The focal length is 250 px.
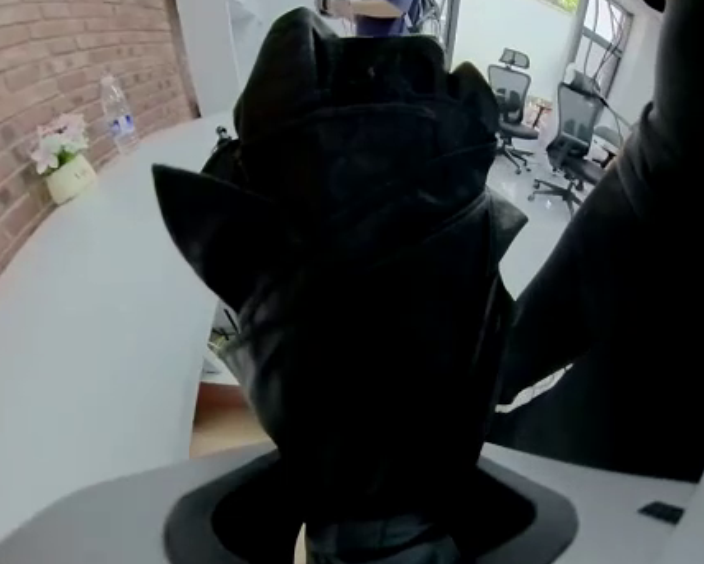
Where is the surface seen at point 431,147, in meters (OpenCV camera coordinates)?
(0.022, -0.040, 0.067)

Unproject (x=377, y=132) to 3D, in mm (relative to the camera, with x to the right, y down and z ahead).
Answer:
(6, -41, 64)

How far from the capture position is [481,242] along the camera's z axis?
0.069 m

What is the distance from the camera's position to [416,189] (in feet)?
0.218

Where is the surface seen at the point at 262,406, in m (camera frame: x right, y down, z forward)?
(-0.031, 0.041, 0.075)

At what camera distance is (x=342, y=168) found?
0.217ft

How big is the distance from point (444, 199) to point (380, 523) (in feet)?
0.383

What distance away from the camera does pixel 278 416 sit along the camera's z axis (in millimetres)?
71

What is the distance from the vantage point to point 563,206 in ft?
5.692

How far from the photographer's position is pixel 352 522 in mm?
68

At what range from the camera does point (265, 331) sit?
2.87 inches

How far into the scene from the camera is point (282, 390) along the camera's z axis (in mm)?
70

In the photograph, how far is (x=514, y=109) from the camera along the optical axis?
2.393 metres
